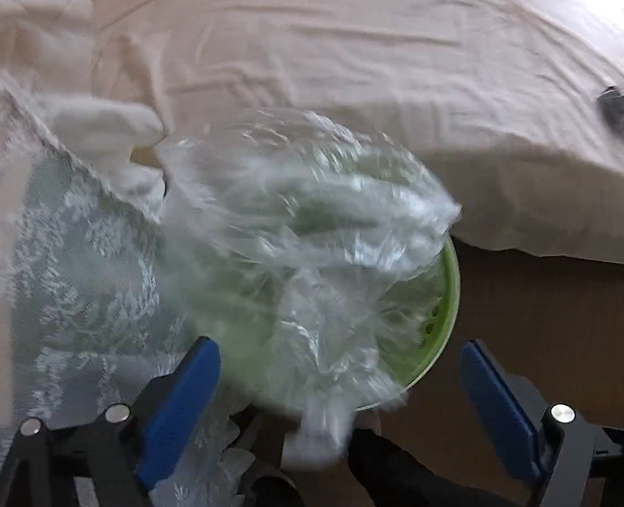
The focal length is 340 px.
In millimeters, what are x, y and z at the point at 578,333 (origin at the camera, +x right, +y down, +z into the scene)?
(860, 260, 837)

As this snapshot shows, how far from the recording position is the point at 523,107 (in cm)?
41.2

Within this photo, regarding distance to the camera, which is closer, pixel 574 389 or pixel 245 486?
pixel 245 486

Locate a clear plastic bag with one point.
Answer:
[301, 240]

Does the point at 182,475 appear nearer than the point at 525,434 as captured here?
No

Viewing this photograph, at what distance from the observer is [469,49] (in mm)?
436

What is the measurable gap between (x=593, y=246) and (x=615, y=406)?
0.827 meters

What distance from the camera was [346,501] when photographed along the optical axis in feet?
2.594

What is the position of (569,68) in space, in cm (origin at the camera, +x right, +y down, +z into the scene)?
(49.1, -36.7, 45.0)

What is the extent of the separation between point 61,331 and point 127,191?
0.114 m

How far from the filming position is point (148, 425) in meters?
0.068

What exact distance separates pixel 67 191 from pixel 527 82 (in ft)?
2.023

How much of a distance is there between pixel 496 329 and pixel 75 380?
960mm

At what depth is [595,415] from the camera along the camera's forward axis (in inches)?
31.01

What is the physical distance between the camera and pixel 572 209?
45.5cm

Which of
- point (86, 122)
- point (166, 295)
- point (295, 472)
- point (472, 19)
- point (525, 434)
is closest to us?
point (525, 434)

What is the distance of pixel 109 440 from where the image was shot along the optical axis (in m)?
0.061

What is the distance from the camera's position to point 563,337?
837 millimetres
